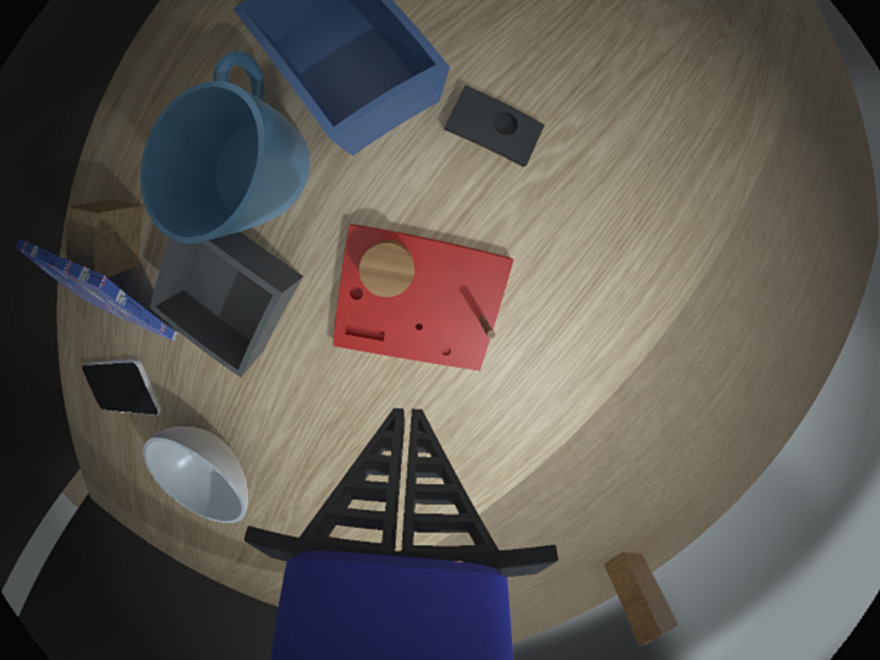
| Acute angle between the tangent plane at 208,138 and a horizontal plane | 87° |
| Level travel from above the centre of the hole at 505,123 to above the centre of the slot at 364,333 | 194 mm |
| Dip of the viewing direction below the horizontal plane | 66° |
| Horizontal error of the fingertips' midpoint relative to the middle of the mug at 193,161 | 167 mm |
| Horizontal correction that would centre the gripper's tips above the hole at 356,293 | 43 mm |
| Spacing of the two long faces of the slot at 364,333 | 9 mm |
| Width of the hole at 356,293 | 10 mm |
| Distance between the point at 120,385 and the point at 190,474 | 147 mm |
